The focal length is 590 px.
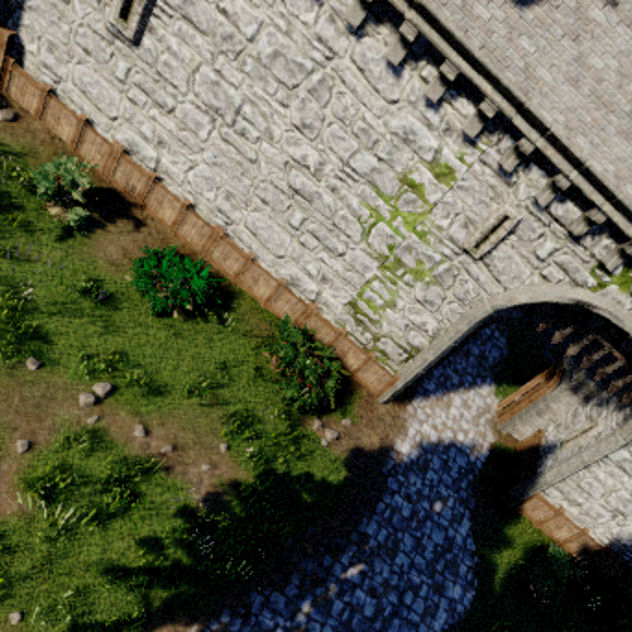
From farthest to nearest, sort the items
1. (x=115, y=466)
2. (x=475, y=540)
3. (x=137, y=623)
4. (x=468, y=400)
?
1. (x=468, y=400)
2. (x=475, y=540)
3. (x=115, y=466)
4. (x=137, y=623)

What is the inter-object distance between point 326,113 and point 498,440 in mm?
11152

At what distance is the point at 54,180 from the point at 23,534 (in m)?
7.84

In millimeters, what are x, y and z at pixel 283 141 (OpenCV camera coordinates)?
(-590, -3846, 13788)

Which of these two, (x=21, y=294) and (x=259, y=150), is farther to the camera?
(x=259, y=150)

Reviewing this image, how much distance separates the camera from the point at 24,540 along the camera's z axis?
10477mm

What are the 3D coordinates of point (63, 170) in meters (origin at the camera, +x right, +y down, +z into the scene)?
(-5.34, -3.11, 14.32)

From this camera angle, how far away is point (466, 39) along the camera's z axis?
1054 centimetres

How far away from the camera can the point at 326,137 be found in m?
13.3

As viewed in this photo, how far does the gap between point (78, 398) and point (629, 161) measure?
11.4m

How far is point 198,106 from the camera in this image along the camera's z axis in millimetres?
14276

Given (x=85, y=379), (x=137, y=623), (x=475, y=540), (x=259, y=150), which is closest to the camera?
(x=137, y=623)

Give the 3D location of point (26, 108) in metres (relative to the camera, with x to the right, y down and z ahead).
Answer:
(-6.83, -4.98, 16.19)

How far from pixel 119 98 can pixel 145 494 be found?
9.14 meters

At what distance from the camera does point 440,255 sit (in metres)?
13.5

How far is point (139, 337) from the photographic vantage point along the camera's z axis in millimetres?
13957

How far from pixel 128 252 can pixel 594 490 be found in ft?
44.8

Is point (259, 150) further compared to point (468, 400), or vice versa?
point (468, 400)

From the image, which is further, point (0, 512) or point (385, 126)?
point (385, 126)

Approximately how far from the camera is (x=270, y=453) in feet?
45.0

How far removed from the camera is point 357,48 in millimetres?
12028

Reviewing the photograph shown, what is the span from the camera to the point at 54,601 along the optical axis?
10.1m

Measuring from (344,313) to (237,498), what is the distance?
5427mm
